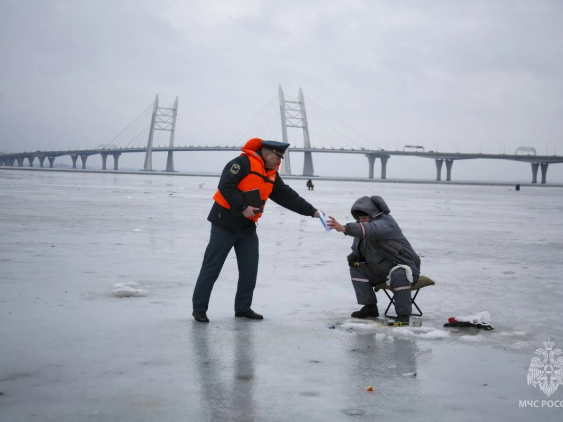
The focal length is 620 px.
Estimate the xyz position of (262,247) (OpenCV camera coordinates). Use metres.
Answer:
(-0.27, 0.52, 9.04)

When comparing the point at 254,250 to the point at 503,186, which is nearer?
the point at 254,250

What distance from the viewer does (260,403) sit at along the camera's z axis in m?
2.96

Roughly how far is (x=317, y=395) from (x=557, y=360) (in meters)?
1.62

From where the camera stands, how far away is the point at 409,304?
4.63 meters

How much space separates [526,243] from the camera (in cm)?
1006

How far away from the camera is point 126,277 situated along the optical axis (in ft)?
20.5

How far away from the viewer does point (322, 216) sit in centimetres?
487

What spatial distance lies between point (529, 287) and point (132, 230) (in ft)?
22.0

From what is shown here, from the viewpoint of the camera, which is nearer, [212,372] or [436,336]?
[212,372]

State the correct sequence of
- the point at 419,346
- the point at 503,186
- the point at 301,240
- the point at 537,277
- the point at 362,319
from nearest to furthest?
the point at 419,346
the point at 362,319
the point at 537,277
the point at 301,240
the point at 503,186

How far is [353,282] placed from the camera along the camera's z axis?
4.98 meters

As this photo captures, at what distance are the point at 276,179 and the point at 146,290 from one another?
64.1 inches

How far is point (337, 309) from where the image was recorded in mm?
5144

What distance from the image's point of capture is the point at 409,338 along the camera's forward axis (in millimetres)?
4232

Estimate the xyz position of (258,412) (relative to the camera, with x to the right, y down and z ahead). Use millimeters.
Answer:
(-106, 916, 2845)

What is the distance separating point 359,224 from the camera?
15.4 ft

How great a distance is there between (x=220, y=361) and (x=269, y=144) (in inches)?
68.7

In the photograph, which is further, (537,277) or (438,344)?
(537,277)

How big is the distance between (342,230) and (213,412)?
2.25 meters

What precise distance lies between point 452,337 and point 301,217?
35.7 ft

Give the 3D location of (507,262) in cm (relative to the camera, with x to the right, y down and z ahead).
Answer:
(287, 66, 787)

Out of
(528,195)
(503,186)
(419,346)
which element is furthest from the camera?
(503,186)
